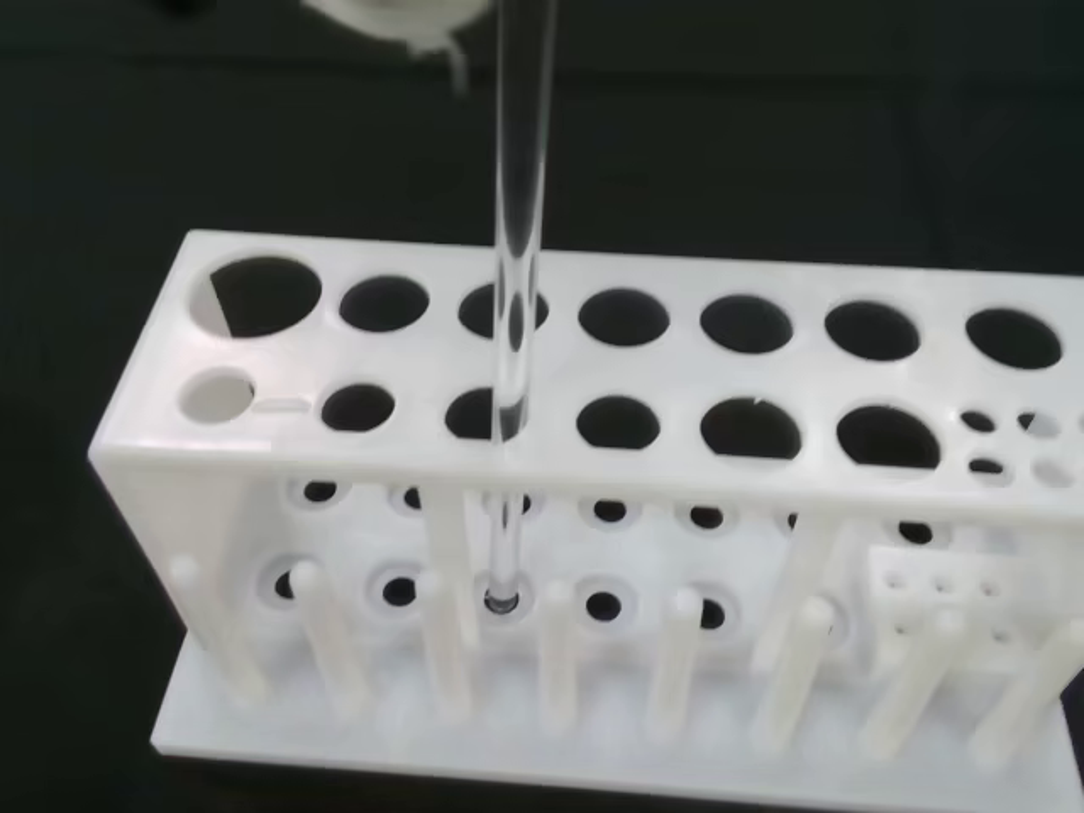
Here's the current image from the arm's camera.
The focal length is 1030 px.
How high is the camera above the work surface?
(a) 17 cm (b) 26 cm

b

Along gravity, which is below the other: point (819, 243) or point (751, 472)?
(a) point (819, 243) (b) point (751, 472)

a

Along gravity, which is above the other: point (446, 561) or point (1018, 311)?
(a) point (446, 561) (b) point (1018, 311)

b

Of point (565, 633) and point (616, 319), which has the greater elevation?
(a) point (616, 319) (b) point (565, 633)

a

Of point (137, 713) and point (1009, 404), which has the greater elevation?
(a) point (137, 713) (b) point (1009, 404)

b

